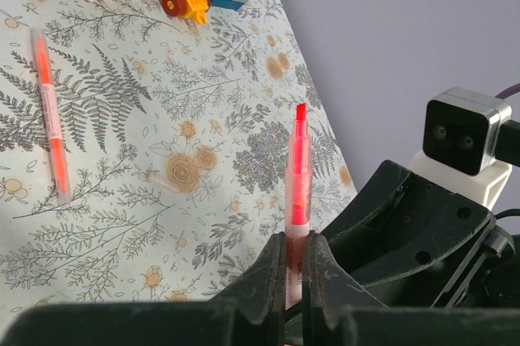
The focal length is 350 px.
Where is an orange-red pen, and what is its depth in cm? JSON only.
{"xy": [42, 59], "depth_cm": 29.5}
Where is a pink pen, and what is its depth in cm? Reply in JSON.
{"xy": [299, 174], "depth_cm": 12.7}
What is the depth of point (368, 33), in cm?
62.3
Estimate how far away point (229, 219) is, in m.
0.426
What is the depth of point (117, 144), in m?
0.335
